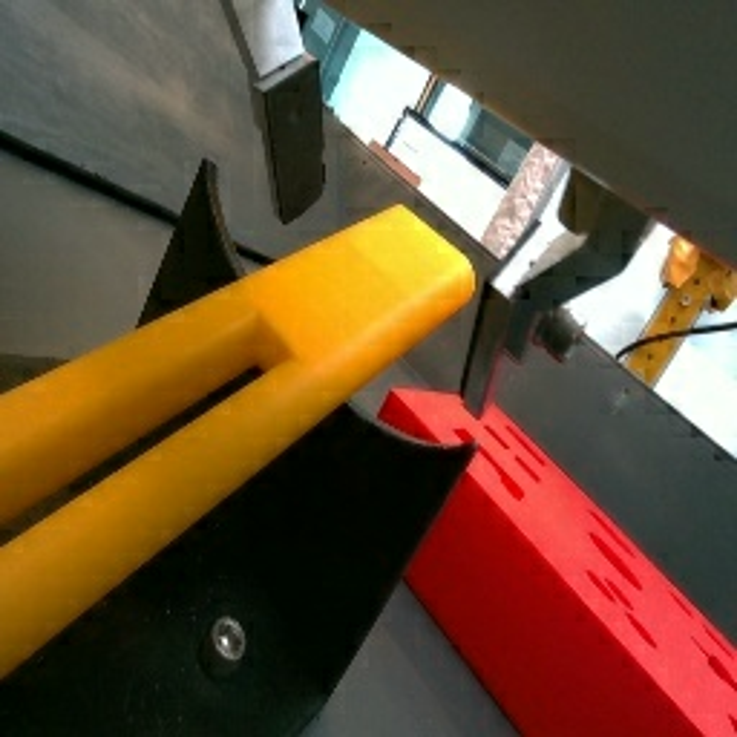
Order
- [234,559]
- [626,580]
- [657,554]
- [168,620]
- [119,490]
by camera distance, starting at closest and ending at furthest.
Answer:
1. [119,490]
2. [168,620]
3. [234,559]
4. [626,580]
5. [657,554]

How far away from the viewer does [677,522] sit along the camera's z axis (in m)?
0.445

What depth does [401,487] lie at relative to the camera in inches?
4.70

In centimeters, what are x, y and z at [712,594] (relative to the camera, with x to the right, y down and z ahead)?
(33.8, 16.2, 42.6)

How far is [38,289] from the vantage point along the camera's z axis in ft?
0.615

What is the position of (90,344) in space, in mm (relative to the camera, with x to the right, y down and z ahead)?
(-111, -8, 184)

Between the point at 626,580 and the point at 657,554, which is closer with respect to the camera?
the point at 626,580

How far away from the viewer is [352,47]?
4.507 meters

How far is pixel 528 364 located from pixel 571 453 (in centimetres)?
8.8

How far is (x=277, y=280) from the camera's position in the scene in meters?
0.130

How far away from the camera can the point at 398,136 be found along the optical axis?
8.450 ft

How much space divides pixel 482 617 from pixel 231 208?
34.5 centimetres

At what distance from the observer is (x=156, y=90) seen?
0.358m

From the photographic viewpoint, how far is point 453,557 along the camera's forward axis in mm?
199

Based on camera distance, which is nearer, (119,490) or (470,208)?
(119,490)

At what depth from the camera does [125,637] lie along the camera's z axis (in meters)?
0.102

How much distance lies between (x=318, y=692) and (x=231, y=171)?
0.384 meters

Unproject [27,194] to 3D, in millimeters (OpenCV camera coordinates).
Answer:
(-179, -70, 240)

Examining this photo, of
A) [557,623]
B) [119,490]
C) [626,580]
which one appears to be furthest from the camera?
[626,580]

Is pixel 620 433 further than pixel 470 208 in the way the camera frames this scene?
No

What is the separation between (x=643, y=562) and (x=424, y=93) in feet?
9.028

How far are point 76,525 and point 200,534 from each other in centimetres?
5.7
